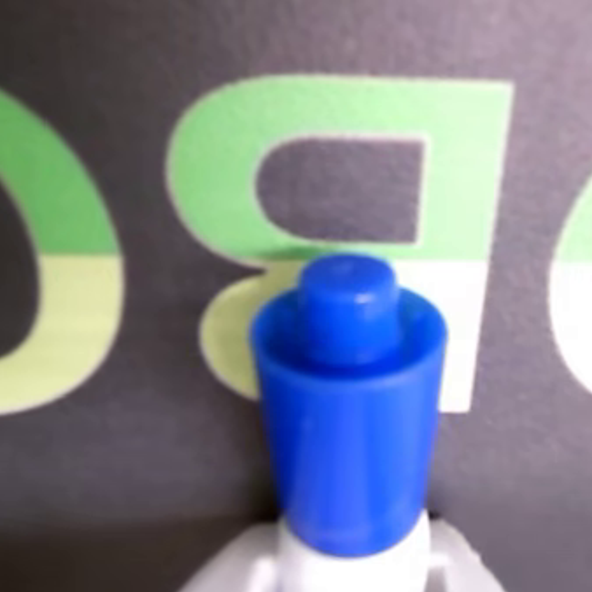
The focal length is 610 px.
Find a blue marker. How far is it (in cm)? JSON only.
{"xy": [349, 347], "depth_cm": 5.4}
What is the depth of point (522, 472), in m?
0.08
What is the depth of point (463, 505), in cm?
8.1
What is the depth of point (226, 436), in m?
0.07
